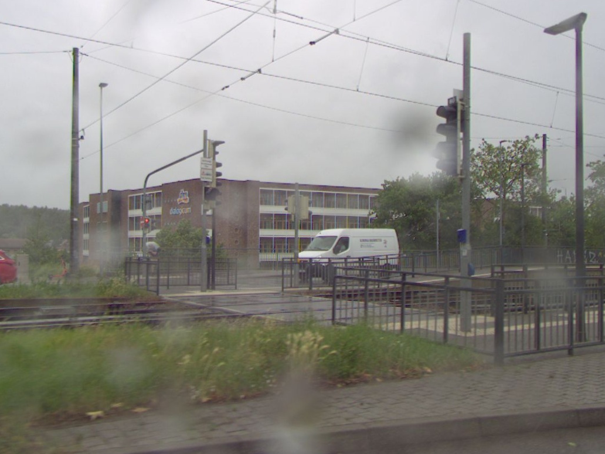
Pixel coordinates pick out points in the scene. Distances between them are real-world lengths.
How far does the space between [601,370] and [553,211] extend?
189 feet

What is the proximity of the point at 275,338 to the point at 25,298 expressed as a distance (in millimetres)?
7832

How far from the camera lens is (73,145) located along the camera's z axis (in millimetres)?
29861

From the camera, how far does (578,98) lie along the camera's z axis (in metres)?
8.99

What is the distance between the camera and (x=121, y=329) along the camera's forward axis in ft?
20.0

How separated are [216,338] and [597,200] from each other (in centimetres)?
6686

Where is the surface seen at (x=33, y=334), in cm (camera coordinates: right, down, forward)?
(-275, 105, 557)

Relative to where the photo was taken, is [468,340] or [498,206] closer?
[468,340]

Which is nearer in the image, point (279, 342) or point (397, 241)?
point (279, 342)

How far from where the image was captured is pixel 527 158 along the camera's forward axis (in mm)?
52346

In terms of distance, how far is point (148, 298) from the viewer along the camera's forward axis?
1278 centimetres

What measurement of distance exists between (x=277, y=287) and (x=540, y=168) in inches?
1609

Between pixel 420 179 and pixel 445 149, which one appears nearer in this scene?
pixel 445 149

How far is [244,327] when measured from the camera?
22.4ft

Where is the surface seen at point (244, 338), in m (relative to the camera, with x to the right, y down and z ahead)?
(-0.68, 1.22, 6.55)

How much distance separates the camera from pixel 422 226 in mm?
48551

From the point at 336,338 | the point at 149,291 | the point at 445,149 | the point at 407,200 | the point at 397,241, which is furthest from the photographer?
the point at 407,200

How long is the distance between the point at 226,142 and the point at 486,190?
1669 inches

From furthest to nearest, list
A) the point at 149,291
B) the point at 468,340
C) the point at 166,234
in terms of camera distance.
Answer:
the point at 166,234, the point at 149,291, the point at 468,340

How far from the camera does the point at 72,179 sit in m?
29.8

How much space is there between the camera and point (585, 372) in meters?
6.41

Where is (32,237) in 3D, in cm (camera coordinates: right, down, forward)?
(-2413, 92, 4889)

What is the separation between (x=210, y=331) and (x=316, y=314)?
7.67 feet
